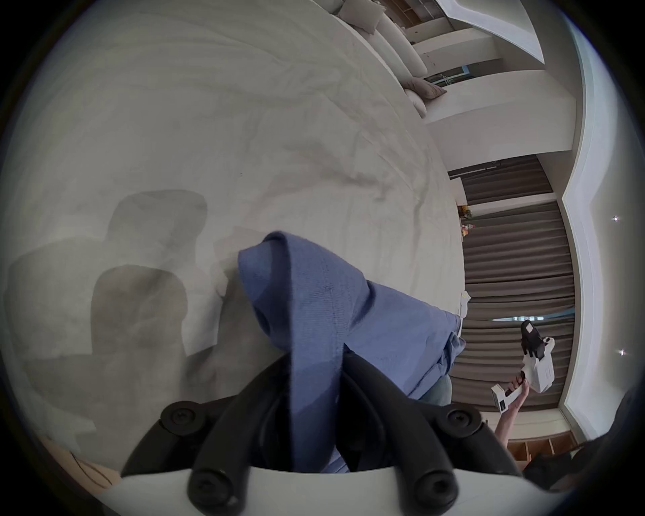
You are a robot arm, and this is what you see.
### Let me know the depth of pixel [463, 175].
I'd say 282.3 centimetres.

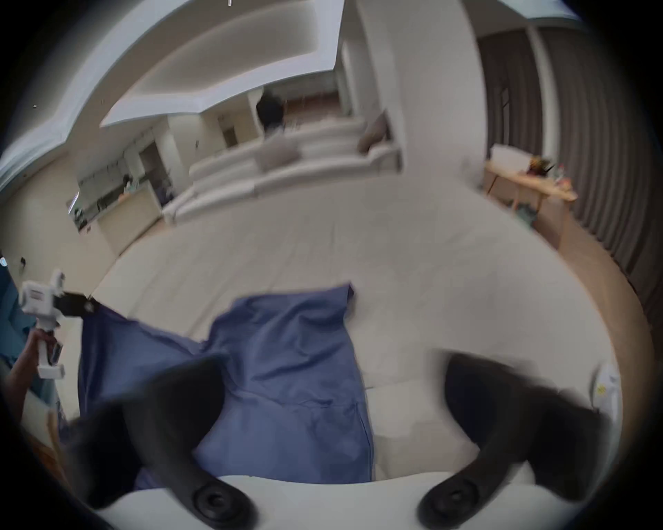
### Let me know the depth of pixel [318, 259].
I'd say 37.3 centimetres.

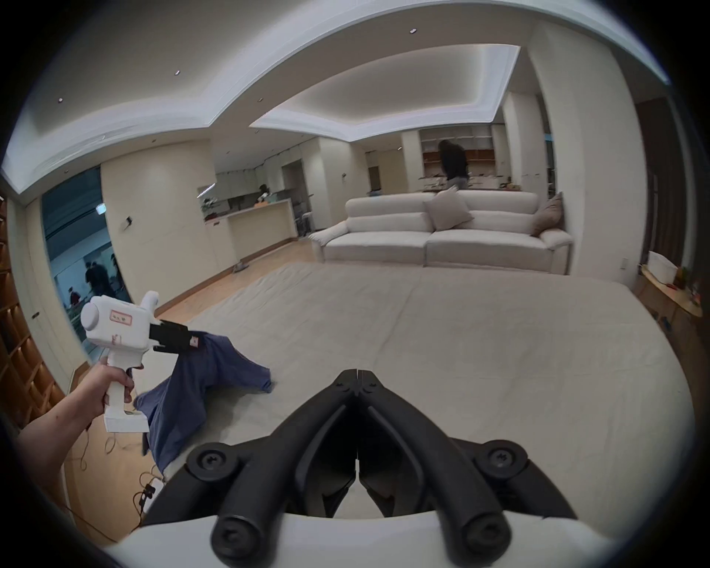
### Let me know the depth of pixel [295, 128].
I'd say 336.2 centimetres.

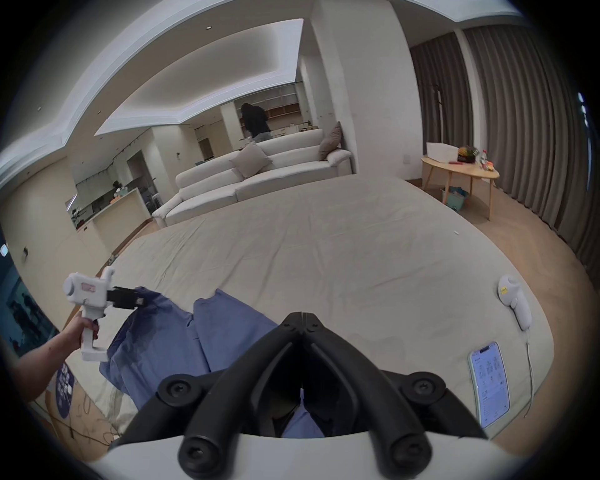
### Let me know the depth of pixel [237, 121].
I'd say 456.0 centimetres.

